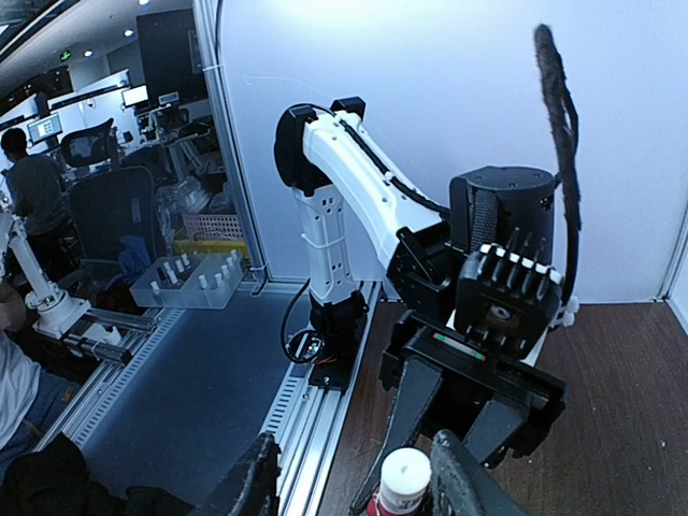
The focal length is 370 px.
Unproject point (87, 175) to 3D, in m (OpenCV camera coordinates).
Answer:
(-1.145, -0.349, 1.290)

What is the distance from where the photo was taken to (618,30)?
44.3cm

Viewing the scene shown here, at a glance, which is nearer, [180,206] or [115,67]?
[180,206]

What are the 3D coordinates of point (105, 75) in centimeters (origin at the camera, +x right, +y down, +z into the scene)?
(-308.4, -228.0, 352.6)

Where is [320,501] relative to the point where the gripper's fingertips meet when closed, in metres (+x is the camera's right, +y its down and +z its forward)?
(-0.040, 0.281, 0.328)

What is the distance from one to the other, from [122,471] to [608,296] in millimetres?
1062

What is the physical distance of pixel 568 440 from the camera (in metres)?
0.432

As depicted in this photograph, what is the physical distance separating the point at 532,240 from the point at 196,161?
4.458ft

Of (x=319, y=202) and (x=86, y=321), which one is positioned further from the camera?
(x=86, y=321)

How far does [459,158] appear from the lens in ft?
2.133

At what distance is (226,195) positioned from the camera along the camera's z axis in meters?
0.942

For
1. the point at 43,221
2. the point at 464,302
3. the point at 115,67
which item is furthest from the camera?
the point at 115,67

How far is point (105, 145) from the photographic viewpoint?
3.872 feet

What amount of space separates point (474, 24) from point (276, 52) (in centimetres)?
36.6

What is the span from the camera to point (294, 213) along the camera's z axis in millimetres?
792

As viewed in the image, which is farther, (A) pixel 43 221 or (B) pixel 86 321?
(A) pixel 43 221

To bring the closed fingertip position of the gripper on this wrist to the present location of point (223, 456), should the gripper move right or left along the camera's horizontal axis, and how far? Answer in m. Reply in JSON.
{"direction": "left", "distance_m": 0.199}

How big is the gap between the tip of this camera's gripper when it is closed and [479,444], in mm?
77

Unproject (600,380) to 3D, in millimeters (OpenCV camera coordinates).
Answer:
(440, 218, 508)

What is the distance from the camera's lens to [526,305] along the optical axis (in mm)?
107

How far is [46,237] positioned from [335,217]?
2633 millimetres

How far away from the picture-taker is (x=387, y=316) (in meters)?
0.746

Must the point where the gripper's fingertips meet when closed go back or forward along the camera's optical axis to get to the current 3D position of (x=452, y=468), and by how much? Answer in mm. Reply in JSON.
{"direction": "back", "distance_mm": 20}

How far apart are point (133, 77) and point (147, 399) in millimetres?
4366

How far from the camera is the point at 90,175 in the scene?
50.20 inches

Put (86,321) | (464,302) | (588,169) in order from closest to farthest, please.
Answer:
(464,302), (588,169), (86,321)

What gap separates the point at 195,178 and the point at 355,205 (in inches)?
31.99
